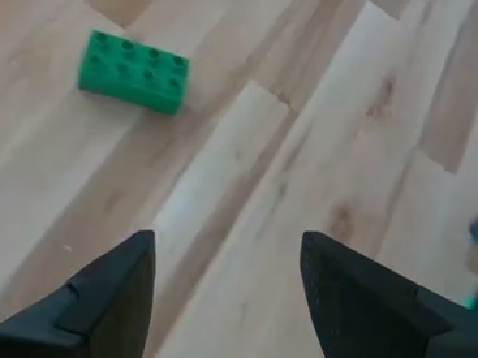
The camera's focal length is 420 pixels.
> Does the green block seen at x=132, y=72 surpass 0.02 metres in width?
Yes.
> Please estimate the real-world length of the green block seen at x=132, y=72, taking its longest visible dimension. Answer in m. No need to be exact.
0.06 metres.
